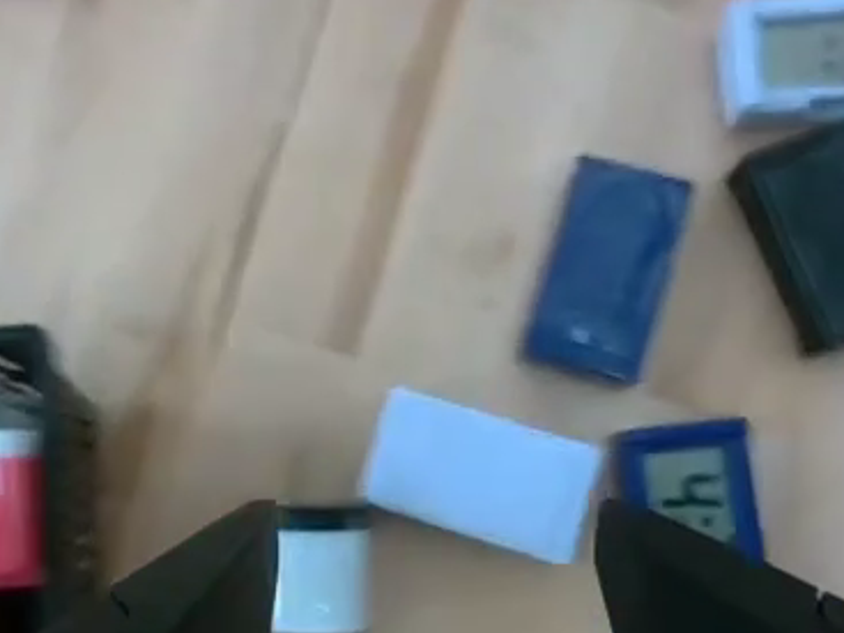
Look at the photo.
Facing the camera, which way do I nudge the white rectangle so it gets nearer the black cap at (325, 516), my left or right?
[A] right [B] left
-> [A]
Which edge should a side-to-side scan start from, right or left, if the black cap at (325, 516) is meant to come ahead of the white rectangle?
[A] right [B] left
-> [B]
